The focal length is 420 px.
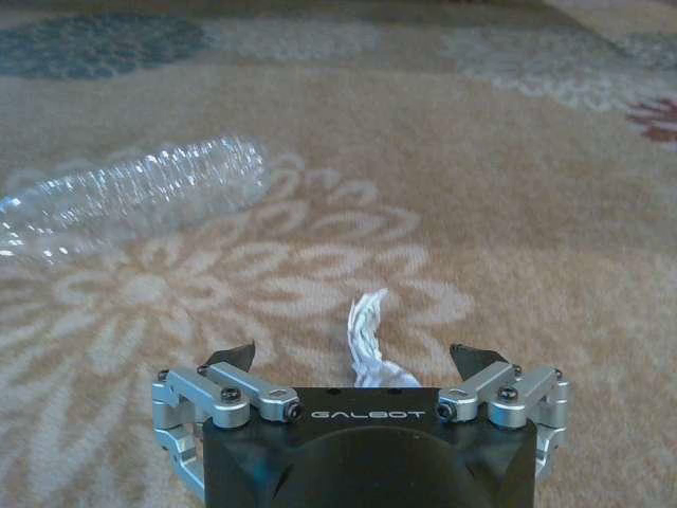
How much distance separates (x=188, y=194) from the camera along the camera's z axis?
0.38 metres

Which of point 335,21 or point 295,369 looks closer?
point 295,369

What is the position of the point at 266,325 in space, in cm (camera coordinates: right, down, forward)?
(-4.4, 4.5, 27.3)

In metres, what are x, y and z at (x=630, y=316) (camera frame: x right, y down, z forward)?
(0.210, 0.042, 0.289)

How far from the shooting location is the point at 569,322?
0.28 meters

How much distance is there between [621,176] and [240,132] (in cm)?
41.4

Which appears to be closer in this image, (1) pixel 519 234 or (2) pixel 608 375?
(2) pixel 608 375

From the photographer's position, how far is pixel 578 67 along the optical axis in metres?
0.69

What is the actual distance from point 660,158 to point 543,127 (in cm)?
12.8

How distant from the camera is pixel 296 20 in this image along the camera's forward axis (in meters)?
0.84

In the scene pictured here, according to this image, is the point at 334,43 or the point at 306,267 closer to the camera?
the point at 306,267

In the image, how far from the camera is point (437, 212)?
37.2 centimetres

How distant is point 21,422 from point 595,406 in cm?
31.9

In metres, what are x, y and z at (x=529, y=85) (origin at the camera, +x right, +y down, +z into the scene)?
(0.294, -0.258, 0.616)

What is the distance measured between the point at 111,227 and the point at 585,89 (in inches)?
25.89

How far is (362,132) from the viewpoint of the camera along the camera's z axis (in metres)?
0.48

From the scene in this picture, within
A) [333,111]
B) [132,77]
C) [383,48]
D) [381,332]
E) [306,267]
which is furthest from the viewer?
[383,48]

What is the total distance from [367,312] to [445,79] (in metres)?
0.49

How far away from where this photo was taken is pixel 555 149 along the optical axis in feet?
1.53

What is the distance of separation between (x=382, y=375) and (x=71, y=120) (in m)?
0.48

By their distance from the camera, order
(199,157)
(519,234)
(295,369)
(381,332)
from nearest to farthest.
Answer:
(295,369)
(381,332)
(519,234)
(199,157)

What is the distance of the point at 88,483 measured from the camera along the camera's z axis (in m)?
0.20

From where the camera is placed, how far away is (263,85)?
1.907ft
